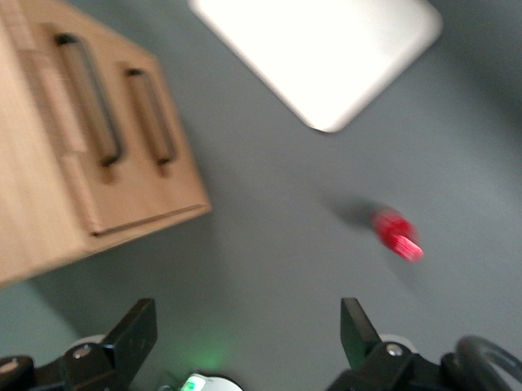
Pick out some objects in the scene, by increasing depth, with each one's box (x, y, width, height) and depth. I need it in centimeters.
1. wooden cabinet: [0, 0, 210, 286], 36.7 cm
2. white rectangular board: [188, 0, 254, 132], 56.5 cm

